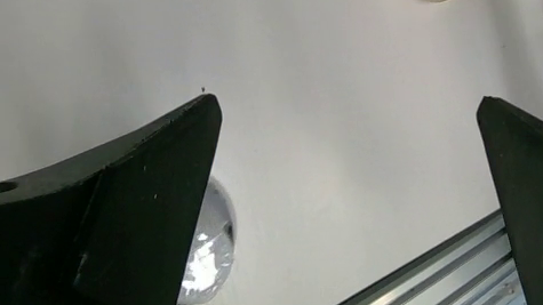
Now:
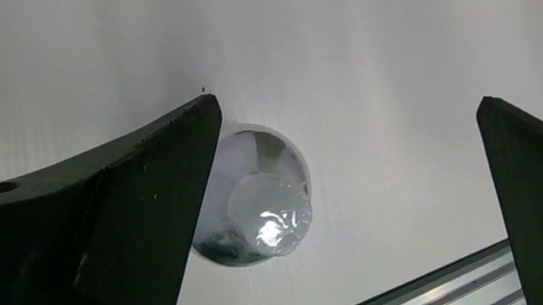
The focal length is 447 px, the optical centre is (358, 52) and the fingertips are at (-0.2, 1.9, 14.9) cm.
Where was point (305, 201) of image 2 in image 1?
[225, 242]
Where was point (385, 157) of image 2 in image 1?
[318, 177]
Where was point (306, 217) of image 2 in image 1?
[227, 259]
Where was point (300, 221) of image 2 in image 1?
[220, 265]
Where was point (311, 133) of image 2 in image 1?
[238, 160]
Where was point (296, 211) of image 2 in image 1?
[216, 255]
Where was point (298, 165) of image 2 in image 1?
[221, 200]
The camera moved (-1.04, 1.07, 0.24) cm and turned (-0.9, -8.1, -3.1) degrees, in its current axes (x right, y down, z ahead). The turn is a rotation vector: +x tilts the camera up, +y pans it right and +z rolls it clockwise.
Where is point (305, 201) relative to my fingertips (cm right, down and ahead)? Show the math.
Match in image 1: (225, 242)
Lens distortion: small
With the camera's turn undone = (225, 242) rotated by (0.9, 8.1, 3.1) degrees = (283, 222)
Parallax in x = 283 - 305 = -22 px
Pixels from centre = 283 - 358 = -75 px
Depth = (focal length * move right - pixels from centre * move ahead) / parallax = (447 * (-1.04) - (-75) * 0.24) / (-22) = (-464.88 - (-18)) / (-22) = -446.88 / (-22) = 20.3 cm
Right of the camera = (x - centre x) * depth / focal length = (305 - 358) * 20.3 / 447 = -2.4 cm
Down from the camera = (y - centre y) * depth / focal length = (201 - 52) * 20.3 / 447 = 6.8 cm
From the fingertips = (right, down, depth) - fingertips = (-2.4, 6.8, 20.3) - (-0.2, 1.9, 14.9) = (-2.2, 4.9, 5.4) cm
If I closed now, would that point be between the fingertips? no
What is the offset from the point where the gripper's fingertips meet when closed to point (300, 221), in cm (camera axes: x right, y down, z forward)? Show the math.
Match in image 1: (220, 265)
Lens distortion: small
With the camera's turn undone = (220, 265) rotated by (0.9, 8.1, 3.1) degrees = (277, 244)
Parallax in x = 277 - 300 = -23 px
Pixels from centre = 277 - 358 = -81 px
Depth = (focal length * move right - pixels from centre * move ahead) / parallax = (447 * (-1.04) - (-81) * 0.24) / (-23) = (-464.88 - (-19.44)) / (-23) = -445.44 / (-23) = 19.4 cm
Right of the camera = (x - centre x) * depth / focal length = (300 - 358) * 19.4 / 447 = -2.5 cm
Down from the camera = (y - centre y) * depth / focal length = (221 - 52) * 19.4 / 447 = 7.3 cm
From the fingertips = (right, down, depth) - fingertips = (-2.5, 7.3, 19.4) - (-0.2, 1.9, 14.9) = (-2.3, 5.4, 4.5) cm
If I closed now, would that point be between the fingertips? no
